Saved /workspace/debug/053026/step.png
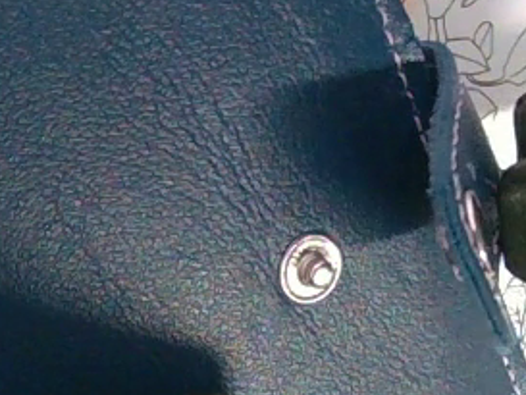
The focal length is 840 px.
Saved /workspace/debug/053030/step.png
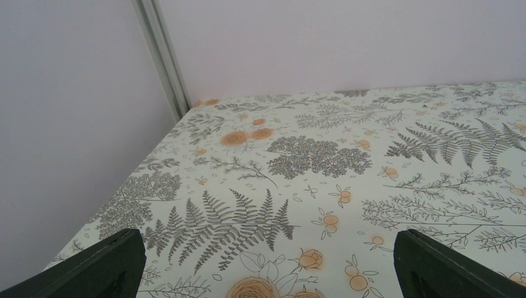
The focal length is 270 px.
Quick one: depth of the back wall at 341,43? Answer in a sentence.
The back wall at 341,43 has a depth from the camera of 17.1 inches.
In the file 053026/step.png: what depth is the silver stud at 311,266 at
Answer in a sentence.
The silver stud at 311,266 lies at roughly 4.0 inches from the camera.
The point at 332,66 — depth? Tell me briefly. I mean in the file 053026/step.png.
The camera depth at the point at 332,66 is 3.9 inches.
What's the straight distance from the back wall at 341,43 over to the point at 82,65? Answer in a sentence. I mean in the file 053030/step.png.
The point at 82,65 lies at a distance from the back wall at 341,43 of about 14.7 inches.
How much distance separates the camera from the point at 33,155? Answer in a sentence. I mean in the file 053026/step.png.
From where the picture was taken, the point at 33,155 is about 3.3 inches away.
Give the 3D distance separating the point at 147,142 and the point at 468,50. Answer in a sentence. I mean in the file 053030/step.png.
The point at 147,142 and the point at 468,50 are 20.7 inches apart.
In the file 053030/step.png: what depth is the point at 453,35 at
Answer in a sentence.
The image puts the point at 453,35 at a depth of 15.7 inches.
